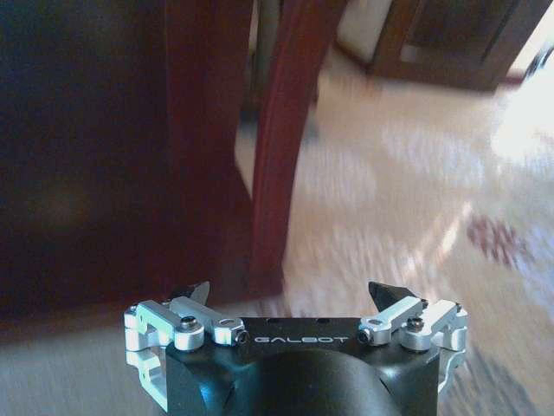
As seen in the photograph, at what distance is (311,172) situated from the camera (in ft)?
3.779

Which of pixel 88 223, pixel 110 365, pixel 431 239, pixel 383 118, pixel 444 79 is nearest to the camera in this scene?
pixel 110 365

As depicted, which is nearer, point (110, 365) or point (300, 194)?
point (110, 365)

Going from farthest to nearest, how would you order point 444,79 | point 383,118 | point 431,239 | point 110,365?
point 444,79, point 383,118, point 431,239, point 110,365

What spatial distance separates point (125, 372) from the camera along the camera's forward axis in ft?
1.988

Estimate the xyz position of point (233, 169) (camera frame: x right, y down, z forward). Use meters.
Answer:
(-0.113, -0.115, 0.967)

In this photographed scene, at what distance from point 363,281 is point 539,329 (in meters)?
0.452

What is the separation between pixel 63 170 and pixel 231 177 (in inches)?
15.86

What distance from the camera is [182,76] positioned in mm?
774

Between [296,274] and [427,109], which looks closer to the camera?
[296,274]

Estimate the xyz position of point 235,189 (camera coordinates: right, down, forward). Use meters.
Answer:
(-0.101, -0.056, 0.918)

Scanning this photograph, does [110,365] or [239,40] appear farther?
[239,40]

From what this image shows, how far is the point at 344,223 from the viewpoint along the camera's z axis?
995mm

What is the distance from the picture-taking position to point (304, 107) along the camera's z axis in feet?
1.646

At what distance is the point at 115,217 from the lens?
780 millimetres

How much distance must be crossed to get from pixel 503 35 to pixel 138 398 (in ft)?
7.636

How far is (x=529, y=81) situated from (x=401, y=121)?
5.556 ft

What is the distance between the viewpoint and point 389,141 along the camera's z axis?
1.414 meters

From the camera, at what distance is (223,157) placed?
3.130 feet

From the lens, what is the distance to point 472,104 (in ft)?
6.285

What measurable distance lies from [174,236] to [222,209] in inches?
5.58

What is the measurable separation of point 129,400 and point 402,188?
1.007 m

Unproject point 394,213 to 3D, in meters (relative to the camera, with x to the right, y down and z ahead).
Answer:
(0.383, 0.012, 1.071)
